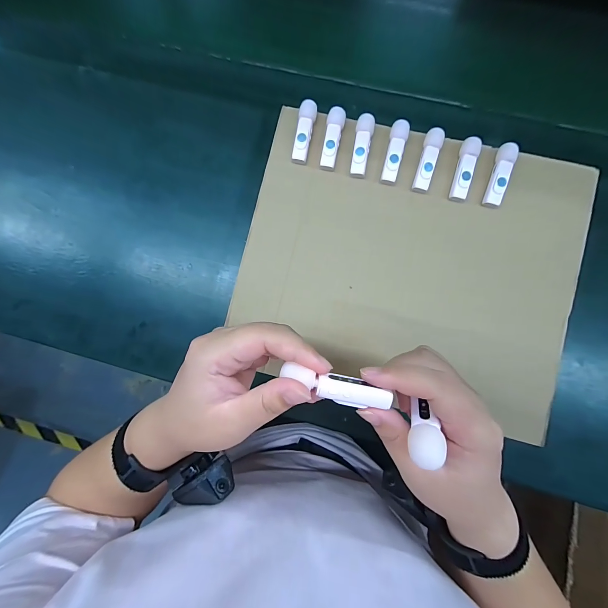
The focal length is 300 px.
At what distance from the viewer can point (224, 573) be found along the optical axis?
0.637 feet

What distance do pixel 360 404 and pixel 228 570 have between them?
142 mm

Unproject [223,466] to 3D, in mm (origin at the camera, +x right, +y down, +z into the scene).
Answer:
(-68, 138, 254)

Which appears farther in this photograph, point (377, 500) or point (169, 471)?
point (377, 500)

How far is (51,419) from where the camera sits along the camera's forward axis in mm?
1112

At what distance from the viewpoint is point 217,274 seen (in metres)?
0.363

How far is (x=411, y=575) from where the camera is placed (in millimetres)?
224

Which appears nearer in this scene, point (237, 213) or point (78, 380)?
point (237, 213)

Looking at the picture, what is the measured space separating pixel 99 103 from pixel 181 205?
0.170m

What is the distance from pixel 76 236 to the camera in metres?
0.379

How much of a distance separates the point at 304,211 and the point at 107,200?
25.6cm

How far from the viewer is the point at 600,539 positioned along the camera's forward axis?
20.33 inches

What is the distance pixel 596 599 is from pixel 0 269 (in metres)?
1.037

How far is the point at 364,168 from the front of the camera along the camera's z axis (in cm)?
32.2

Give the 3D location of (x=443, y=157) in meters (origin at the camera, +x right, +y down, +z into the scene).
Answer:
(0.153, -0.161, 0.329)

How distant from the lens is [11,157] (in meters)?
0.384

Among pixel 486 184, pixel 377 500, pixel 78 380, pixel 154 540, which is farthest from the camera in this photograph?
pixel 78 380

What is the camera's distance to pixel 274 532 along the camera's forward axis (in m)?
0.228

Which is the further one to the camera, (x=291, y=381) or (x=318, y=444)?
(x=318, y=444)

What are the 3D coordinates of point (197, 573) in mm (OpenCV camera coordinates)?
(-68, 173, 192)

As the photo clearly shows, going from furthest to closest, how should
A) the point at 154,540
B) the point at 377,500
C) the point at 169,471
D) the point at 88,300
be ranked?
1. the point at 88,300
2. the point at 377,500
3. the point at 169,471
4. the point at 154,540

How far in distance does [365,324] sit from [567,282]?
20.8 cm

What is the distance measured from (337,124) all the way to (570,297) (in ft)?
0.989
